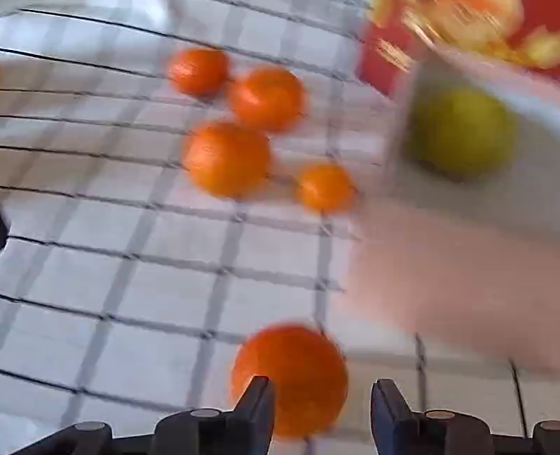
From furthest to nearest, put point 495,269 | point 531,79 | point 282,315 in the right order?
point 531,79, point 282,315, point 495,269

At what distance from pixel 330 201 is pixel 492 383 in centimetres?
12.6

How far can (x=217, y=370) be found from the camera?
213mm

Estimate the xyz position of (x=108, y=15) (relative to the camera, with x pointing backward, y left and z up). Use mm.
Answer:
(-385, 140, 172)

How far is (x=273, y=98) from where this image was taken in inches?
12.86

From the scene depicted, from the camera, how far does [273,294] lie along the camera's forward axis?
0.247 metres

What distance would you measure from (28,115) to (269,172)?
0.613ft

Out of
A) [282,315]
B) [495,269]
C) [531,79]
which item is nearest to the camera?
[495,269]

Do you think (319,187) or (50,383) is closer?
(50,383)

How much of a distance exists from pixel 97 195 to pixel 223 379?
0.454 ft

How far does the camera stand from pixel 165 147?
328mm

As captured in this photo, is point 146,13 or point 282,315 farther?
point 146,13

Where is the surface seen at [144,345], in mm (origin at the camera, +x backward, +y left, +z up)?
(-219, 59, -50)

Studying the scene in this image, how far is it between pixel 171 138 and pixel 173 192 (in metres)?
0.057

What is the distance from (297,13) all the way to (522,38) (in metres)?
0.181

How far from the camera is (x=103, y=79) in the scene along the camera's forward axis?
15.36 inches

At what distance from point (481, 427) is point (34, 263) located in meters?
0.229

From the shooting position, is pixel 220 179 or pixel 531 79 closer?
pixel 220 179

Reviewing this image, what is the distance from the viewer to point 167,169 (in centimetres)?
31.2

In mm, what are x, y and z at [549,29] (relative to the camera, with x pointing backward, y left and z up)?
(-308, -180, 140)

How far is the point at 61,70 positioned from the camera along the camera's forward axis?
15.34 inches

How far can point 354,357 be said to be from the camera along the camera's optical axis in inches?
8.81

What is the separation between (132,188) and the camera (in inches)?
11.62
